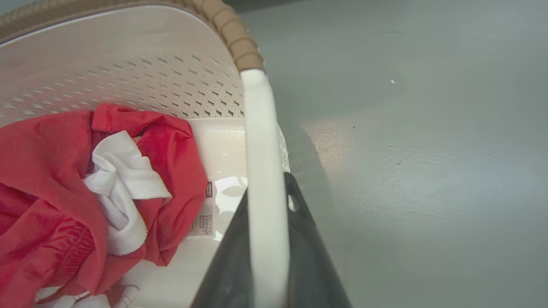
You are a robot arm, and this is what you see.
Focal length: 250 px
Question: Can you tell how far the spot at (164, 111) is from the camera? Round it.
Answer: I'd say 10 in.

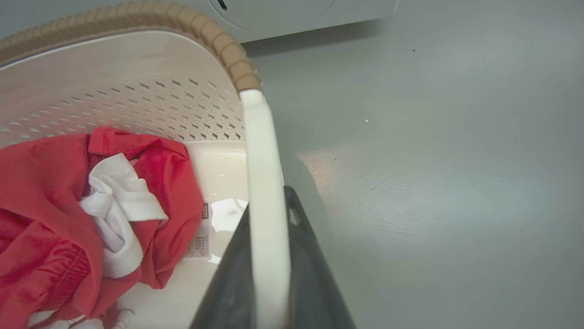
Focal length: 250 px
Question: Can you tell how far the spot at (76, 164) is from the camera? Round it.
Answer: I'd say 8 in.

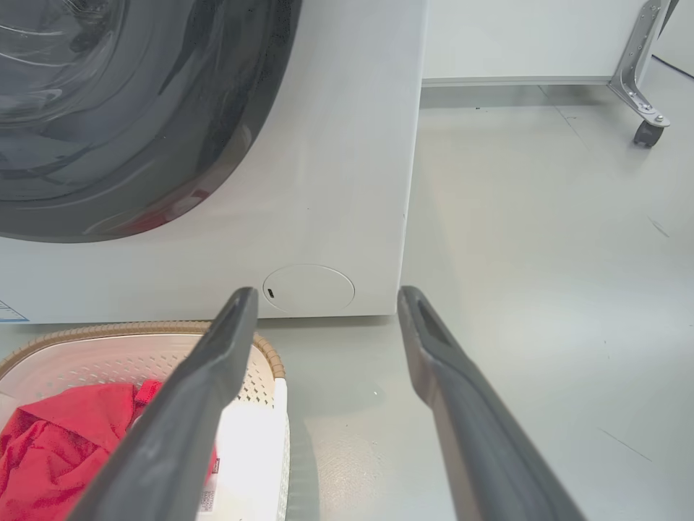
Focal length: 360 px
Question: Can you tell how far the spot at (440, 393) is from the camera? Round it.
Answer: I'd say 3 in.

